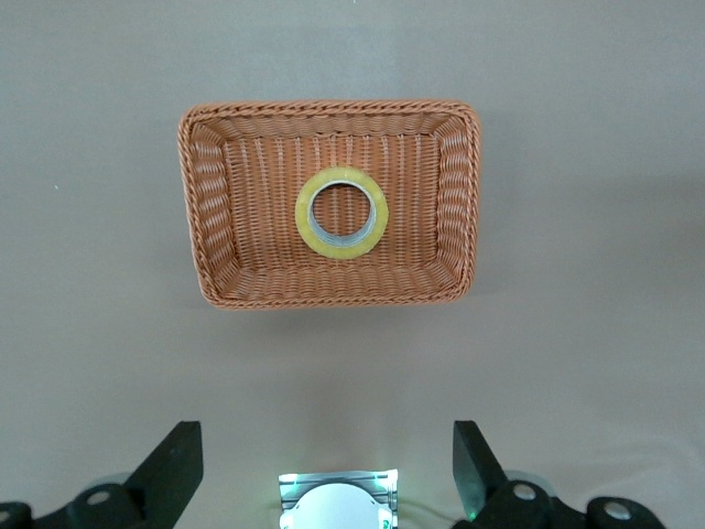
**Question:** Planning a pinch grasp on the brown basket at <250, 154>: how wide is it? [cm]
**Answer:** 23.9 centimetres.

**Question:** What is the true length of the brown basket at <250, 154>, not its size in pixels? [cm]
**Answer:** 34.0 centimetres.

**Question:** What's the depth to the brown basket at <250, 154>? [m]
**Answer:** 0.533 metres.

